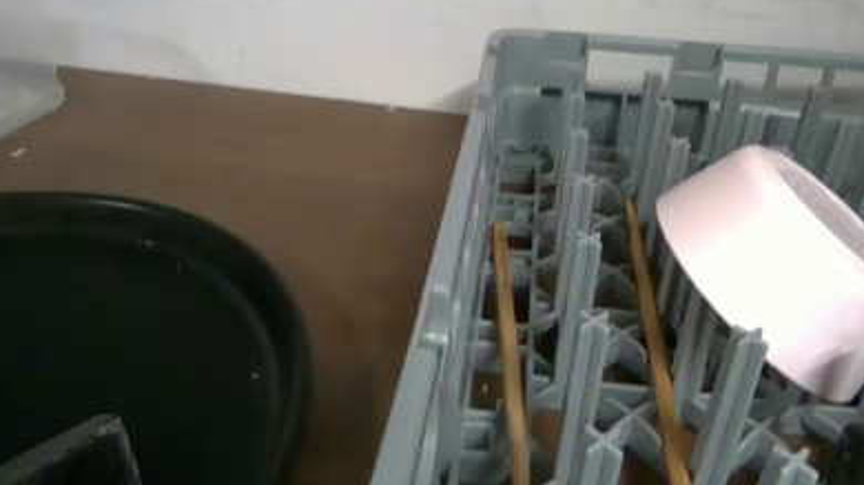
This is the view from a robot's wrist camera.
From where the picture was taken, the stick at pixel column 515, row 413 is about 301 mm away.
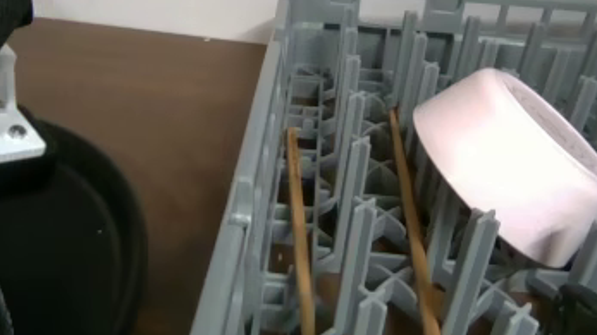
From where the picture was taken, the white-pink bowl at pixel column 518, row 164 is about 277 mm away.
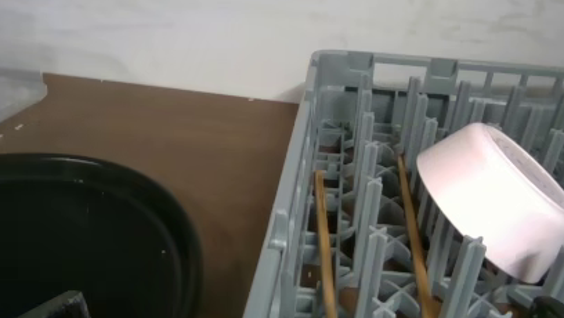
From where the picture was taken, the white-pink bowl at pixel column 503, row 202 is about 276 mm away.
